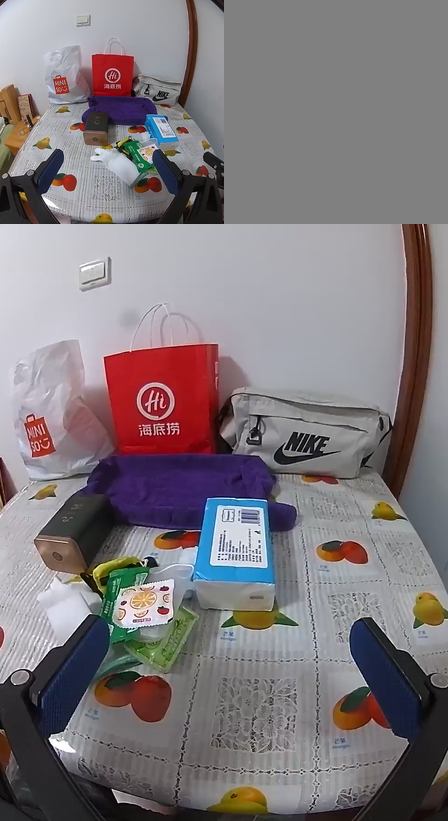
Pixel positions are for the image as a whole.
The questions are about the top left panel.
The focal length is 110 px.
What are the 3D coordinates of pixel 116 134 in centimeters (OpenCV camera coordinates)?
(1.7, 8.9, 40.7)

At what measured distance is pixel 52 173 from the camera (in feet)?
0.238

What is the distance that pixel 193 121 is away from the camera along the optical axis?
0.522 metres

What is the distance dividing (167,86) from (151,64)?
18.6 centimetres

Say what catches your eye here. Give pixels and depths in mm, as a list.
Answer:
- white cotton glove [118, 163]: 254 mm

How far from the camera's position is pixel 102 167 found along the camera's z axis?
11.11 inches

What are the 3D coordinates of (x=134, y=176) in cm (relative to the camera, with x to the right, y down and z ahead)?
(5.9, 16.2, 22.7)

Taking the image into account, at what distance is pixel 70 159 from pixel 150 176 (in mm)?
256

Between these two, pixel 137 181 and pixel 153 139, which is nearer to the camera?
pixel 137 181

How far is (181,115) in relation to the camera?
0.561 metres

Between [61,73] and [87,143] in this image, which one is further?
[61,73]

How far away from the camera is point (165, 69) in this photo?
2.192ft

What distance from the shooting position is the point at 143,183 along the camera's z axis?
0.240 metres

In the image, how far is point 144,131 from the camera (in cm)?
43.1

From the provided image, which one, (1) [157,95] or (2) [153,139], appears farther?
(1) [157,95]

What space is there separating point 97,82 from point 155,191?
57.5 cm

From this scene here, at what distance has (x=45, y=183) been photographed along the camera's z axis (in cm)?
5.8

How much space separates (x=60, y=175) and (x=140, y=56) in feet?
2.484
